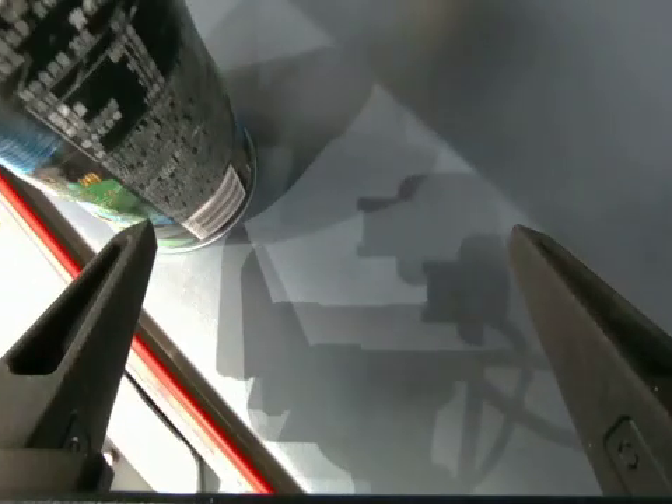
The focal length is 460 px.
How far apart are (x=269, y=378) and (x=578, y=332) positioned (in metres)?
0.124

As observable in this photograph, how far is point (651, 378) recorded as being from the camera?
0.259ft

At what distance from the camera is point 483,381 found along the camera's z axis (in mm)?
194

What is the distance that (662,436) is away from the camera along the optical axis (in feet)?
0.241

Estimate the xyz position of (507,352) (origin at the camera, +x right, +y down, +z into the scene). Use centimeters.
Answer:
(7.2, 4.2, 19.8)

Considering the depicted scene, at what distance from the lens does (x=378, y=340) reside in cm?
19.4

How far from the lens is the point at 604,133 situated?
0.226m

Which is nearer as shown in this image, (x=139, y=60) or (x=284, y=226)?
(x=139, y=60)

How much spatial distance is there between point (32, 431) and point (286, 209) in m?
0.150

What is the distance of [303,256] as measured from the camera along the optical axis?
200mm

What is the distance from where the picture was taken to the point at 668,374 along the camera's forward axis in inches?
3.27

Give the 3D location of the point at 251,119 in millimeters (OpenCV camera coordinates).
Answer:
(-40, -63, 214)

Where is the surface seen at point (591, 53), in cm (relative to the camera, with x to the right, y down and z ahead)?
(12.6, -9.9, 23.5)

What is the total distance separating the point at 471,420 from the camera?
0.190 meters

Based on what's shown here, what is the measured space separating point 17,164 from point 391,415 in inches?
6.16

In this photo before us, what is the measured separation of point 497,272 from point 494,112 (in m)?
0.078

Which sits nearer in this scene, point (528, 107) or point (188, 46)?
point (188, 46)

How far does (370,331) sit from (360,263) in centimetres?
2.9

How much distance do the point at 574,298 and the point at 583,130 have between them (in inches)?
6.33

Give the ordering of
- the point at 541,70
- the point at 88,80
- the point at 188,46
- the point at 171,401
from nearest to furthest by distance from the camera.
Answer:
the point at 88,80
the point at 188,46
the point at 171,401
the point at 541,70

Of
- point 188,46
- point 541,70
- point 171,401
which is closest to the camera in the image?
point 188,46

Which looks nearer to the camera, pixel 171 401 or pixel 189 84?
pixel 189 84

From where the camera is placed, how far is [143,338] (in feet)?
0.620
